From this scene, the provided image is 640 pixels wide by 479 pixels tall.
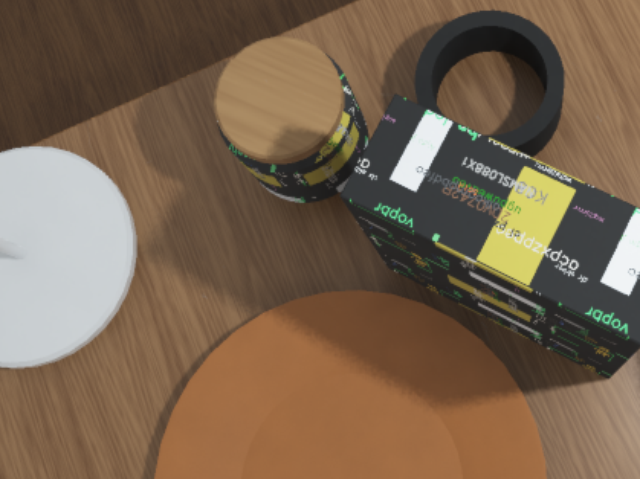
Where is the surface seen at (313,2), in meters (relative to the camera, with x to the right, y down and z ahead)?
(-0.011, -0.384, 1.807)

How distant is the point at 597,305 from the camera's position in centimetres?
52.2

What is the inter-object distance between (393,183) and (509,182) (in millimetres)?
57

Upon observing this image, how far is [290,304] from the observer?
749 mm

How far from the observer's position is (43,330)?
0.779 m

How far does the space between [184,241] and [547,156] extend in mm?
257

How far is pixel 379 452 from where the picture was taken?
0.734 metres

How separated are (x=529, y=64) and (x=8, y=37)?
4.310 feet

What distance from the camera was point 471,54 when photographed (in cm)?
77.7

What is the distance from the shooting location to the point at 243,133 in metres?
0.682

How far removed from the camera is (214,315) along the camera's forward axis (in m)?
0.775

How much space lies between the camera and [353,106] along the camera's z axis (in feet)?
2.307

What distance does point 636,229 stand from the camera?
526 mm

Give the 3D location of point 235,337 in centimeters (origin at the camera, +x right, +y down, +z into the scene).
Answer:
(-5.4, 6.4, 75.1)

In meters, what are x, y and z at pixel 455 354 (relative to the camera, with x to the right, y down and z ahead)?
(0.088, 0.074, 0.727)
